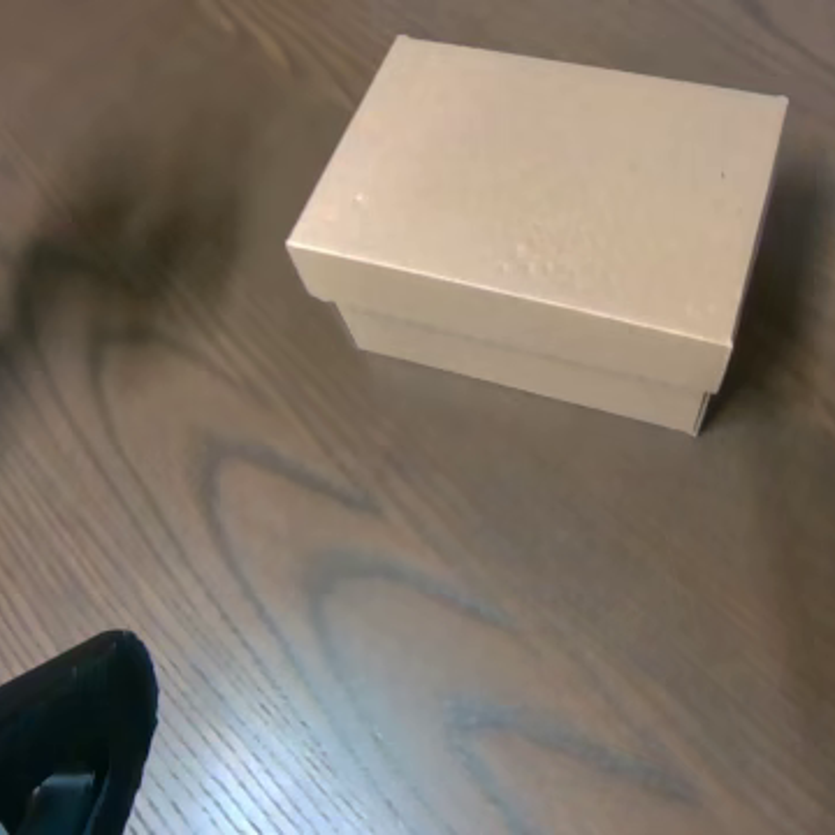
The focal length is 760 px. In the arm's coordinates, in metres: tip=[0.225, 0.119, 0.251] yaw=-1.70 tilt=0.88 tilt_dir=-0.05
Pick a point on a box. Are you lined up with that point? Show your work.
Box: at (525, 240)
Going straight down, the gripper lands at: (571, 752)
Offset right in the picture: about -0.011 m
Offset up in the picture: about 0.192 m
Picture right, in the arm's axes = (cos(yaw), sin(yaw)) = (cos(-1.70), sin(-1.70)) = (-0.129, -0.992)
Picture up, in the arm's axes = (-sin(yaw), cos(yaw)) = (0.992, -0.129)
Move = offset right * picture right + offset up * picture up = -0.011 * (-0.129, -0.992) + 0.192 * (0.992, -0.129) = (0.192, -0.014) m
Target = tip + move = (0.225, 0.119) + (0.192, -0.014) = (0.417, 0.105) m
Length of the move = sqrt(0.192^2 + (-0.014)^2) = 0.193 m
Lined up (within 0.02 m)? 0.193 >= 0.02, so no
